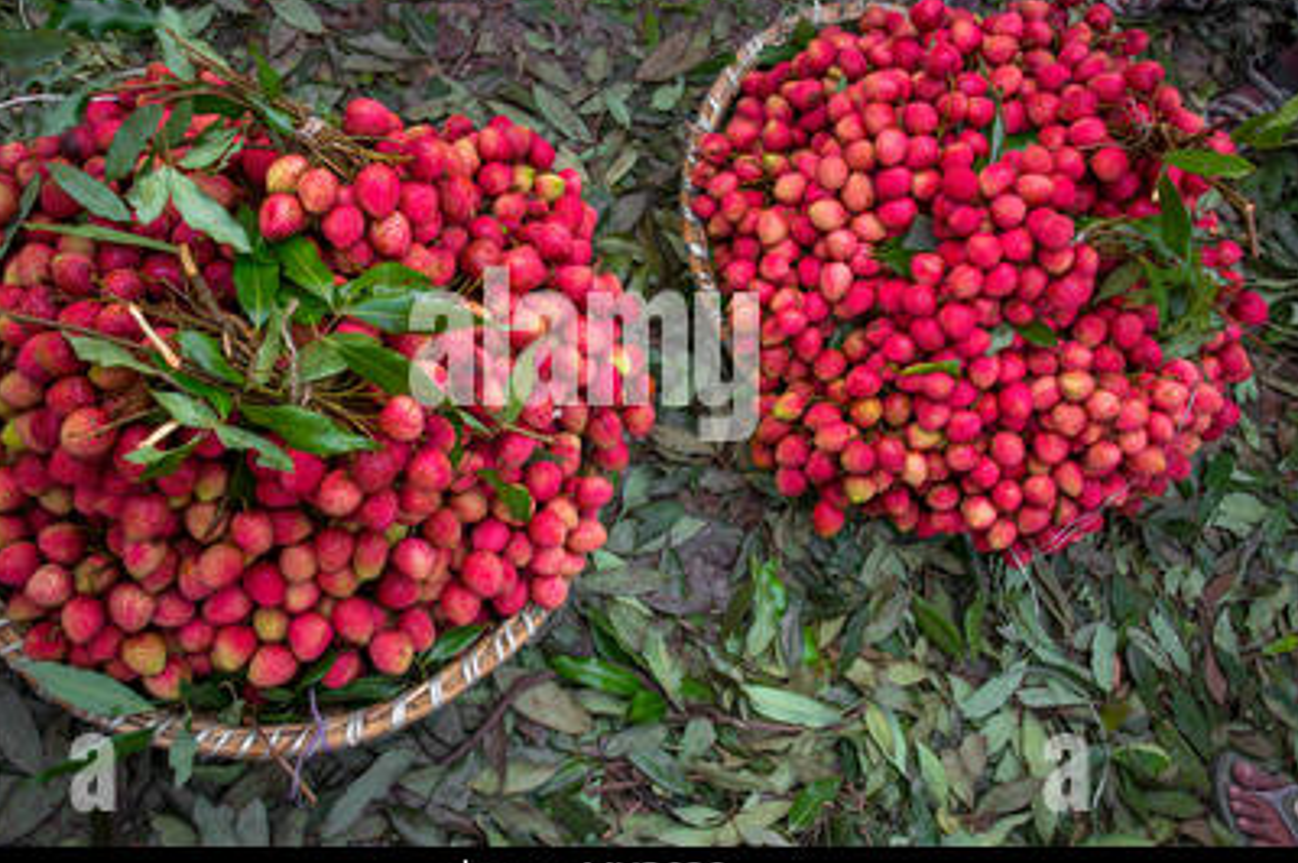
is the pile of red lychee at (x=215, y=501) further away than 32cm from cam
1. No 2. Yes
2. Yes
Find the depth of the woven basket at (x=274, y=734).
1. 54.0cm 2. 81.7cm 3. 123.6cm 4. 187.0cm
2. 81.7cm
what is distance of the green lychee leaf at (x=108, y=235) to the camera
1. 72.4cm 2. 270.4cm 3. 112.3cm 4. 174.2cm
1. 72.4cm
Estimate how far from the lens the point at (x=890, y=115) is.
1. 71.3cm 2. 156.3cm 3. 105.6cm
3. 105.6cm
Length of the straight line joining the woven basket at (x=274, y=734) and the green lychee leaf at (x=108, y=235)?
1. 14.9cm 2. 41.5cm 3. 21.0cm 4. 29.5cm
2. 41.5cm
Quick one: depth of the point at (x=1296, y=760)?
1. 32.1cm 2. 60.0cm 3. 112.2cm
3. 112.2cm
